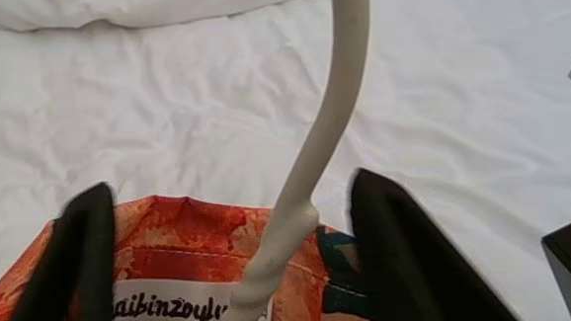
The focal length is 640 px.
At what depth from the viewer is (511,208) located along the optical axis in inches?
22.66

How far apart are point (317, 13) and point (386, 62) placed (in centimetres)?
13.7

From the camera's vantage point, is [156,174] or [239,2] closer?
[156,174]

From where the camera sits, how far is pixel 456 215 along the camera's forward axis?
573 millimetres

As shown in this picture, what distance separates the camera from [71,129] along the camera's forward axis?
0.673 meters

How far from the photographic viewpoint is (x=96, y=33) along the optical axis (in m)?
0.815

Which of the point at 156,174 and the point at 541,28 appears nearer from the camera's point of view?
the point at 156,174

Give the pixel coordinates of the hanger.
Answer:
(322, 120)

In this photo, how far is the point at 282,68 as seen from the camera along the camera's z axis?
747 mm

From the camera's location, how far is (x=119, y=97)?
0.714 m

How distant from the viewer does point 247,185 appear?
604 mm

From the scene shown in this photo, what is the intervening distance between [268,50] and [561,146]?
1.062ft

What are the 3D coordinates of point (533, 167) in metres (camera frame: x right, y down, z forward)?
(0.215, 0.009, 0.612)

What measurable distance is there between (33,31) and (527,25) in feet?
1.955

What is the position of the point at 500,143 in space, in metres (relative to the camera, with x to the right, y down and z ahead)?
(0.195, -0.013, 0.639)

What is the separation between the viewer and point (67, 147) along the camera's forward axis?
0.652m

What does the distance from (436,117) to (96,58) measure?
0.397 meters
